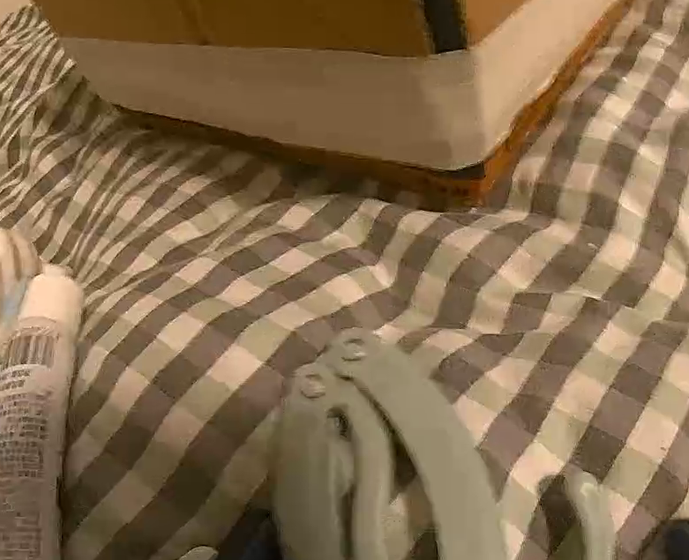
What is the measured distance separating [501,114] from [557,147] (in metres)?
0.03

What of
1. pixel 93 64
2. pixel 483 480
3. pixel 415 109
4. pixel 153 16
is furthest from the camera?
pixel 93 64

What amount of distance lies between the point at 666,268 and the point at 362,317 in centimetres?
8.6

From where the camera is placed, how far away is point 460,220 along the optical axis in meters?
0.16

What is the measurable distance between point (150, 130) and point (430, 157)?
6.10 inches

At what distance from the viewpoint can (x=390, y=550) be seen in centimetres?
9.3

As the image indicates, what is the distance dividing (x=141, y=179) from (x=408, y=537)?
0.601 feet

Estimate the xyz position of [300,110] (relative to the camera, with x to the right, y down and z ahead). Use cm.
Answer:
(-1.5, -5.2, 16.2)

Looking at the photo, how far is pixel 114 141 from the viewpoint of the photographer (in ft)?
0.85

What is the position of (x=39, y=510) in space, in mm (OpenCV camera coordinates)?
(-74, 47, 103)

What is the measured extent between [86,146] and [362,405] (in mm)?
248

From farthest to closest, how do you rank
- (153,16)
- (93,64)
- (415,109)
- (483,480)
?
(93,64), (153,16), (415,109), (483,480)

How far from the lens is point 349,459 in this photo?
0.11 m

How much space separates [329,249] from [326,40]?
0.06 m

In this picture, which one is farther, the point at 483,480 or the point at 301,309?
the point at 301,309

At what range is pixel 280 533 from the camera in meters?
0.10

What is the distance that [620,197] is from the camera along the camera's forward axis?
144mm

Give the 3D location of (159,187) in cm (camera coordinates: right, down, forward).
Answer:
(-7.5, -3.8, 20.7)

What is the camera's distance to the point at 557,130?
16.5 centimetres

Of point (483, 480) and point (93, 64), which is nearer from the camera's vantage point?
point (483, 480)

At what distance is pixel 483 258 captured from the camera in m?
0.15

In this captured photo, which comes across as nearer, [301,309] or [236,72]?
[301,309]

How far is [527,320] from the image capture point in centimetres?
13.2
